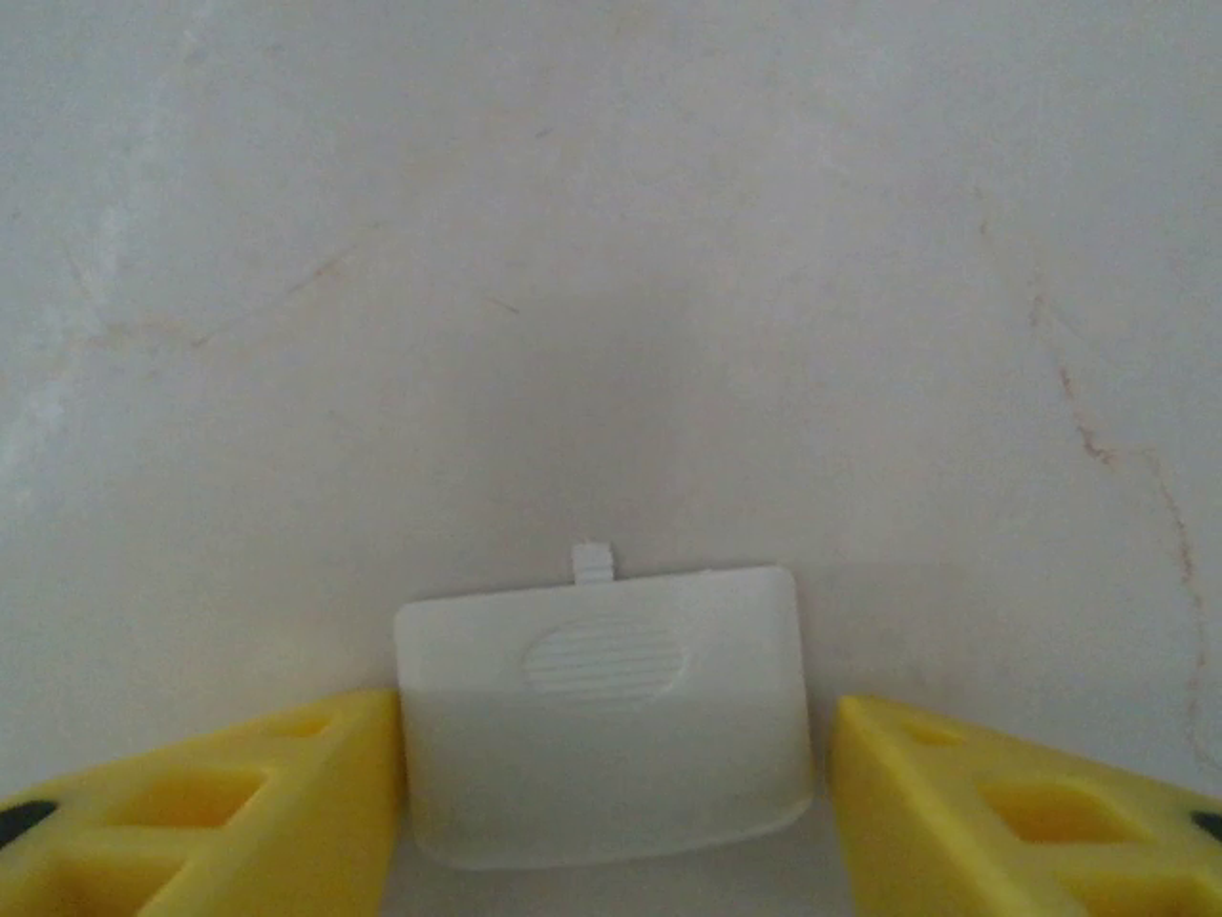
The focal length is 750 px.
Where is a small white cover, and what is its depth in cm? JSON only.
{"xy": [608, 721], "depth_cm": 9.3}
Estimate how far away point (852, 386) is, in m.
0.091
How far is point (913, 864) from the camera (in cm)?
7.0
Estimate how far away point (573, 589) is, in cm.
9.1
